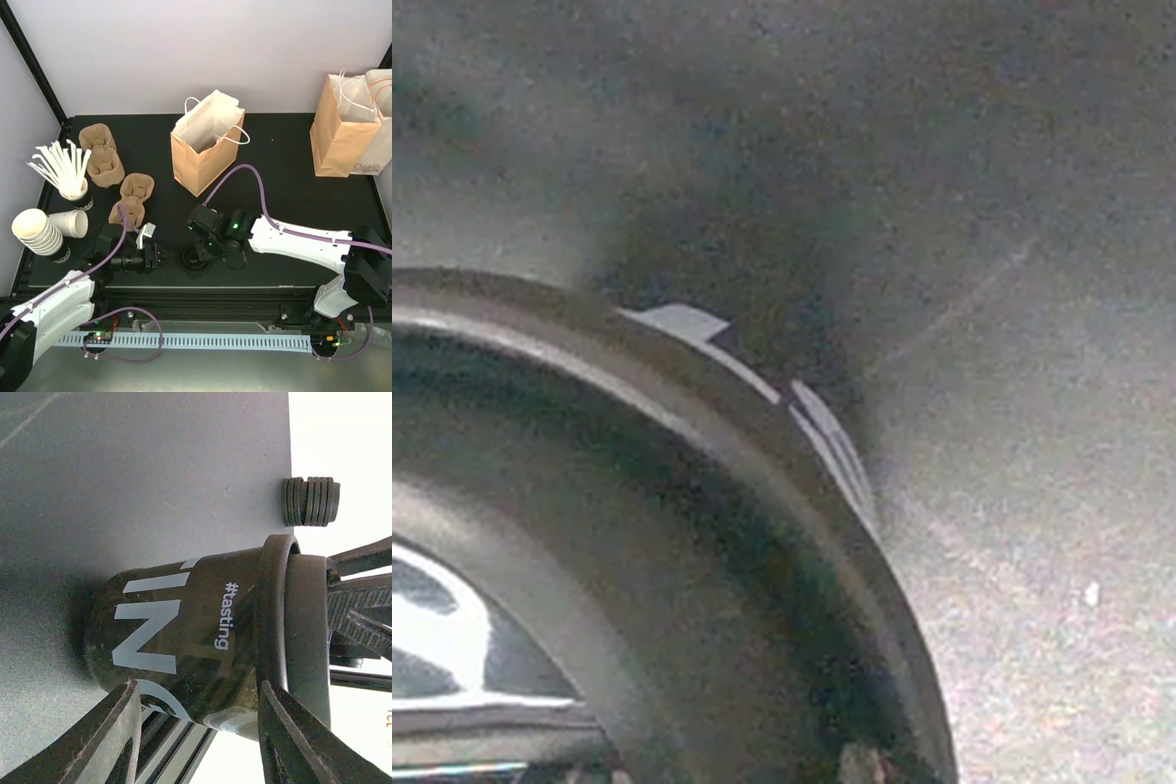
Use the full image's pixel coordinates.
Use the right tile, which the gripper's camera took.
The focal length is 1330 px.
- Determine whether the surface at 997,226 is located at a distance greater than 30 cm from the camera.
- no
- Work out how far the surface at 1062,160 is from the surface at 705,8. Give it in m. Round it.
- Approximately 0.05 m.
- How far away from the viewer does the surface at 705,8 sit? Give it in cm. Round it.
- 18 cm from the camera.
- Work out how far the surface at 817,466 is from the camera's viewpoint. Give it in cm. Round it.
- Approximately 11 cm.
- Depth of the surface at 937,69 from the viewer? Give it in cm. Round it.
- It's roughly 18 cm from the lens.
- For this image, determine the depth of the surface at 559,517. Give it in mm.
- The surface at 559,517 sits about 89 mm away.
